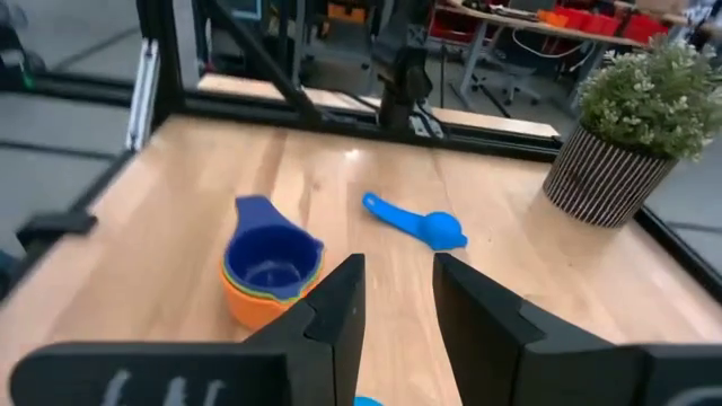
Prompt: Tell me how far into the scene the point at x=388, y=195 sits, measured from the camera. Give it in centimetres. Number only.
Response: 49.0

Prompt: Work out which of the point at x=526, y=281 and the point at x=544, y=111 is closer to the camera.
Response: point at x=526, y=281

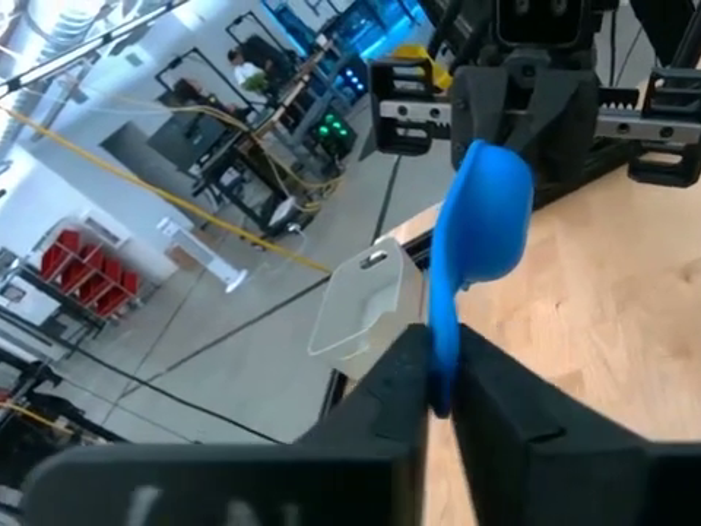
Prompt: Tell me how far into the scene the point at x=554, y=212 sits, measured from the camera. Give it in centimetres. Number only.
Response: 61.2

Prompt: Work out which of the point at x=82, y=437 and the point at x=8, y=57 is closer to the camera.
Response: point at x=82, y=437

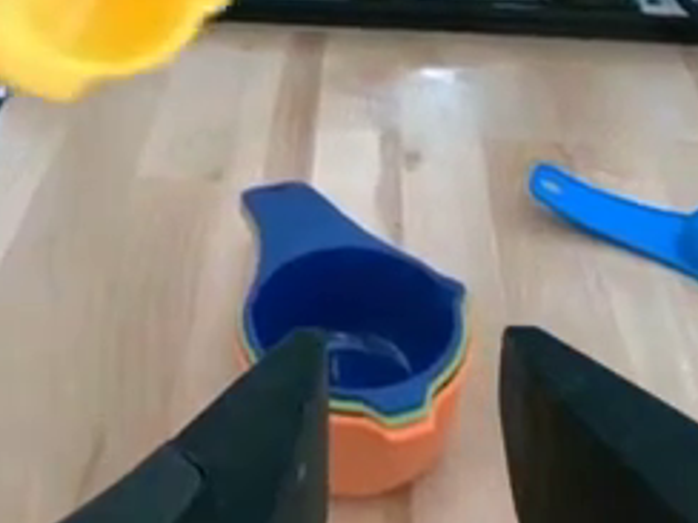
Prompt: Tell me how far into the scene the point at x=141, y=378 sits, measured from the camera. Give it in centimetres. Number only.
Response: 37.4

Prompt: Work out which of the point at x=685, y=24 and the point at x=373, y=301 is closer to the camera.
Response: point at x=373, y=301

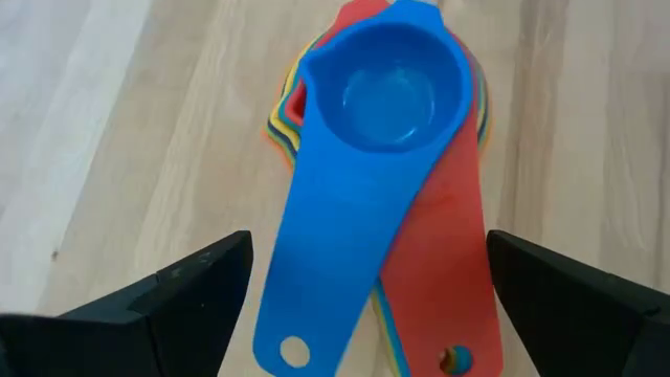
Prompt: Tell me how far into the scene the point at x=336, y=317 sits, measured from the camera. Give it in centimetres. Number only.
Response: 10.6

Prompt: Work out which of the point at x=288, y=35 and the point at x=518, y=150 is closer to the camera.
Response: point at x=518, y=150

